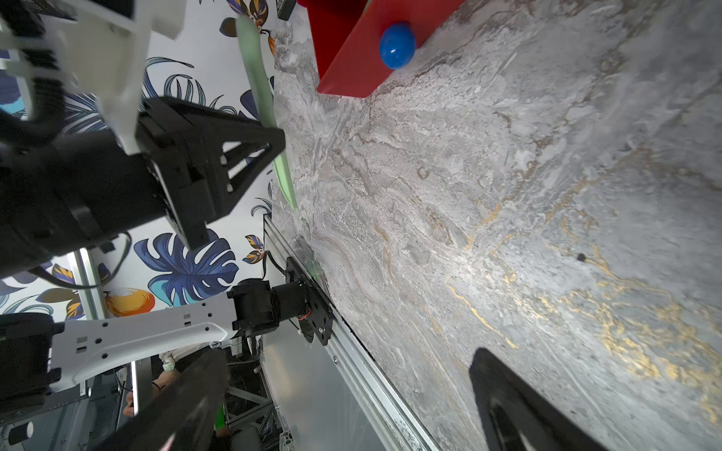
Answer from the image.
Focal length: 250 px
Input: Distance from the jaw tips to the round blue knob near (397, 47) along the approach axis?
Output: 18.0 cm.
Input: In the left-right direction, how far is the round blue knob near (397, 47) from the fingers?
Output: 3.7 cm right.
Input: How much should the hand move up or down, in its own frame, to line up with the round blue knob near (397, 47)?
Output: 11.4 cm up.
